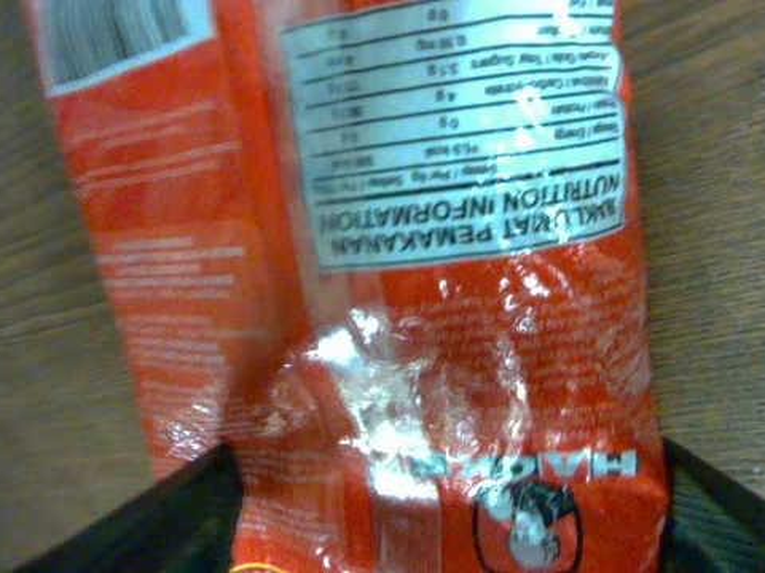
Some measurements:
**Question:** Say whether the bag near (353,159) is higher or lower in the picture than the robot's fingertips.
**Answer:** In the picture, the bag near (353,159) appears higher than the robot's fingertips.

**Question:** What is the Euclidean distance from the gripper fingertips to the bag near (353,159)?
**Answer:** The gap from the gripper tips to the bag is around 6.0 centimeters.

